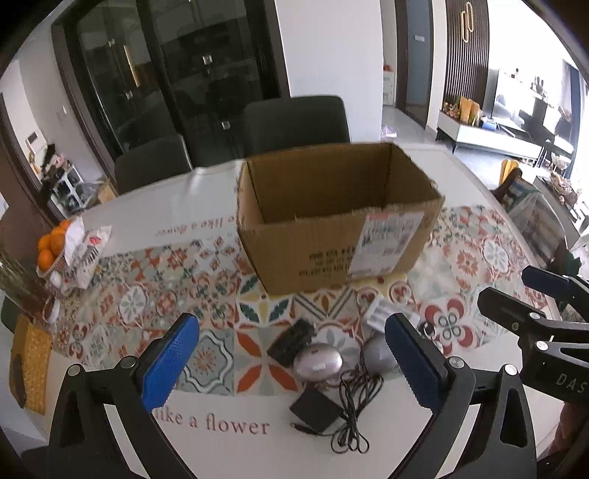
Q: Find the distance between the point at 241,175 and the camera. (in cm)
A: The point at 241,175 lies at roughly 28.0 centimeters from the camera.
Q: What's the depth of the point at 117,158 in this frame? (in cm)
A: Seen from the camera, the point at 117,158 lies at a depth of 63.4 centimeters.
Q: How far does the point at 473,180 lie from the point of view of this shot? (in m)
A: The distance from the camera to the point at 473,180 is 0.459 meters.
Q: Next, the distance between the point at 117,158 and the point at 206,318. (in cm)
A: The distance of the point at 117,158 from the point at 206,318 is about 77.7 centimeters.
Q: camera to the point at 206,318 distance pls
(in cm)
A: The point at 206,318 appears at a camera distance of 33.1 centimeters.
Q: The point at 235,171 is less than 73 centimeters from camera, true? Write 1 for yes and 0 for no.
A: 1
